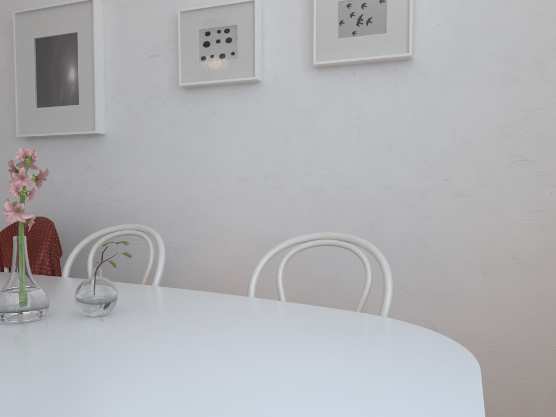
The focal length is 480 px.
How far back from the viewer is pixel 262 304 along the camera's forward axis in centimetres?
109

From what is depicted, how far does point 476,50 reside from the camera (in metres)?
1.44

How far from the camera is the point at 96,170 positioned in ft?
6.46

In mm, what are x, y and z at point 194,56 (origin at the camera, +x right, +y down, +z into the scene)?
(-299, -577, 1730)

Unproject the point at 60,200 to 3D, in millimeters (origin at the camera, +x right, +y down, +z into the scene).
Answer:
(-924, -72, 2046)

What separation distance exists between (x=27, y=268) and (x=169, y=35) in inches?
45.7

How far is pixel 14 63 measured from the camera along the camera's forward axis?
6.66 ft

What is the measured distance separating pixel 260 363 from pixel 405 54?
1111 mm

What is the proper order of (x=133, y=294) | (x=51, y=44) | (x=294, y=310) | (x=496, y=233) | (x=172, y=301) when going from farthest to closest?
(x=51, y=44) → (x=496, y=233) → (x=133, y=294) → (x=172, y=301) → (x=294, y=310)

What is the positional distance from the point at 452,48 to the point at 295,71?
1.66ft

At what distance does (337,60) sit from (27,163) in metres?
0.98

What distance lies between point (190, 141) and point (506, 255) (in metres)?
1.15

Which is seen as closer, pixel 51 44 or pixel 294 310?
pixel 294 310

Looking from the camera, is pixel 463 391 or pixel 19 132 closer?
pixel 463 391

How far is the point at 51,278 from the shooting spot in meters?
1.41

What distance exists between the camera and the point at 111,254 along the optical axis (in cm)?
197

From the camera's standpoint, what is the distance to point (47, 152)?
6.75 ft

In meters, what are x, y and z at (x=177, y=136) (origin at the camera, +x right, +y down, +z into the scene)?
(-0.38, -0.30, 1.82)

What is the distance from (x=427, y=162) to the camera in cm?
150

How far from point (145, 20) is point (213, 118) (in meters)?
0.49

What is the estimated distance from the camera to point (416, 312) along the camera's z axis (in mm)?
1540

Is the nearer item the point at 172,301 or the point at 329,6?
the point at 172,301

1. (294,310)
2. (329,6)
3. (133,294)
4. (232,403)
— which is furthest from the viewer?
(329,6)
